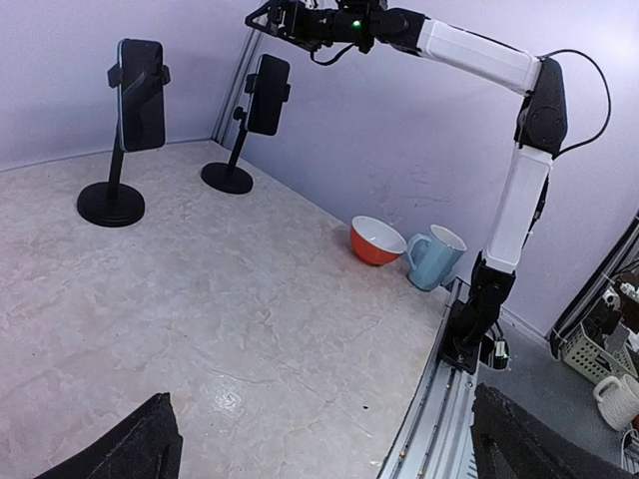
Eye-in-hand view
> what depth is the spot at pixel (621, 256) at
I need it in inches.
approx. 22.0 in
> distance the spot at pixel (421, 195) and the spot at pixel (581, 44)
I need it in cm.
approx. 50.1 cm
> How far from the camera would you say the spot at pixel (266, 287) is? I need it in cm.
approx. 48.8 cm
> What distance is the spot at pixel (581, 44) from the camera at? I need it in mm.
approx. 502 mm
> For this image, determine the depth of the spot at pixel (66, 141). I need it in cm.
approx. 54.6 cm
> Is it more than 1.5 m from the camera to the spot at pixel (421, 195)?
no
